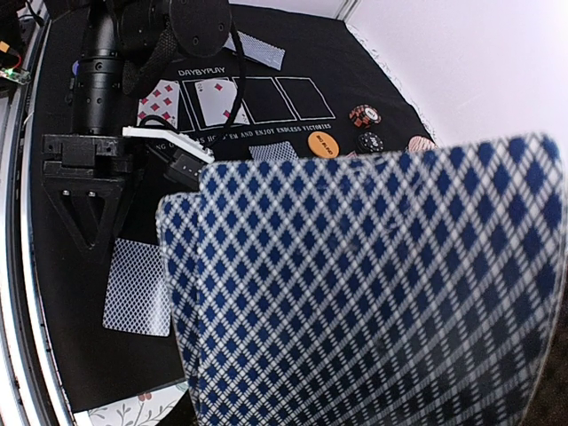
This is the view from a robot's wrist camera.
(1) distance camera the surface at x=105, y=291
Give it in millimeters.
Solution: Around 225 mm.
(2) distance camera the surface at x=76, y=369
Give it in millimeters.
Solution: Around 179 mm.
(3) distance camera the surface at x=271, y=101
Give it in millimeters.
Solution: Around 426 mm.
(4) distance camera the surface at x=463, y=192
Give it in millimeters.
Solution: Around 40 mm.
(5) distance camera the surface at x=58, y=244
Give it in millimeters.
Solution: Around 217 mm.
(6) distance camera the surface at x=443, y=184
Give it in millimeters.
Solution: Around 41 mm.
